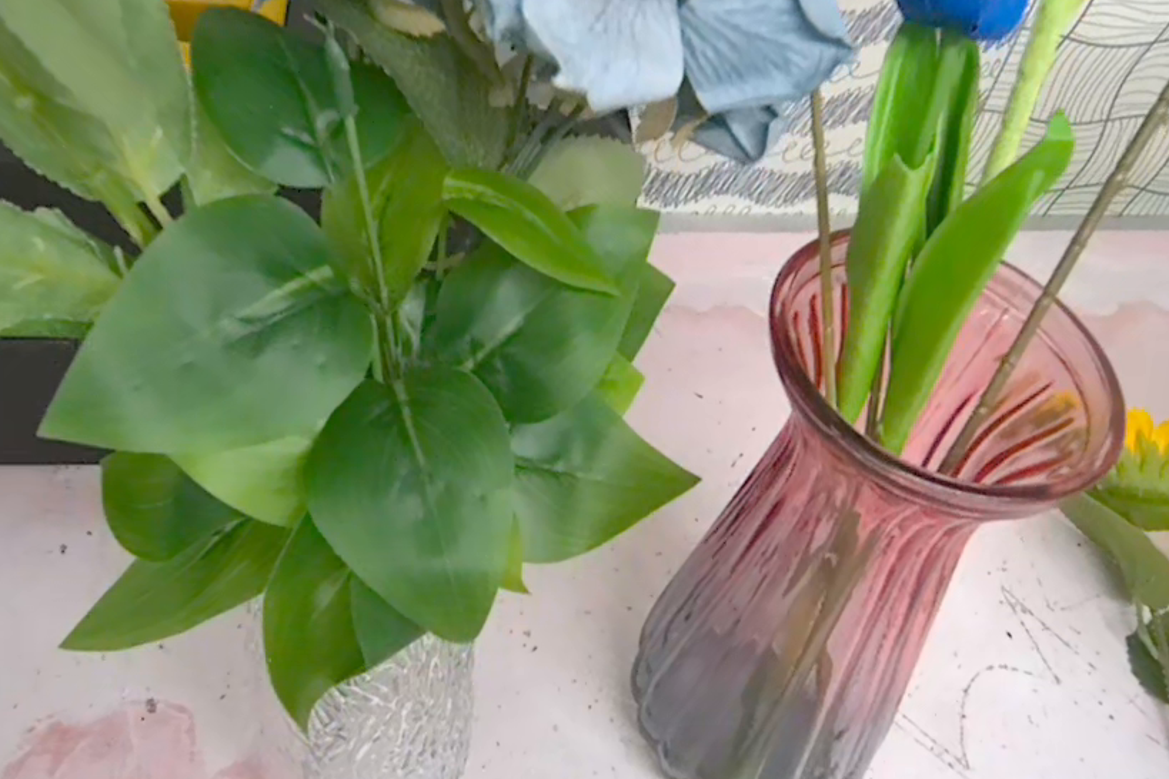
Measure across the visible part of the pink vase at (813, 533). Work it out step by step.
Actual span ≈ 21.0 cm
Edges: (648, 741), (1021, 273)
Span in the image = √((1021 - 648)² + (741 - 273)²) = 598 px
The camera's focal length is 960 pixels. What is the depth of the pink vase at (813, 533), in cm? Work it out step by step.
Depth = focal length · actual span / span in the image = 960 · 21.0 / 598 = 33.7 cm
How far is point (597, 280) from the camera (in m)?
0.217
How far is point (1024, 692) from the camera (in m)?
0.452
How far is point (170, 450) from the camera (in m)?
0.175
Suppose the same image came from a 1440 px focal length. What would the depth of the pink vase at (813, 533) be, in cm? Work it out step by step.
Depth = focal length · actual span / span in the image = 1440 · 21.0 / 598 = 50.6 cm
